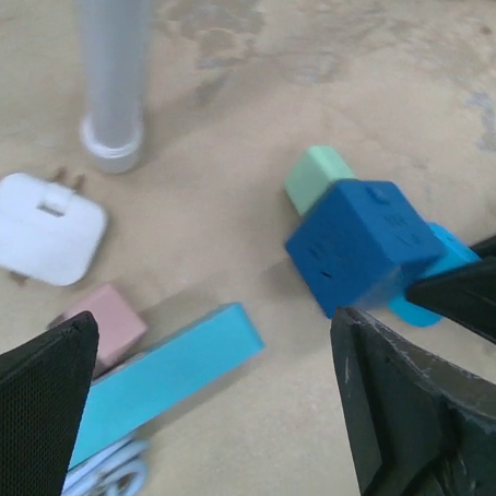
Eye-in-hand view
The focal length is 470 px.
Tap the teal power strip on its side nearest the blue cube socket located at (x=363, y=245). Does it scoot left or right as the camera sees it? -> left
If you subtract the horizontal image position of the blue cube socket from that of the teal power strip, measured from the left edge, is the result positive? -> no
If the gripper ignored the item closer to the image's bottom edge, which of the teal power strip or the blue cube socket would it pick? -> the blue cube socket
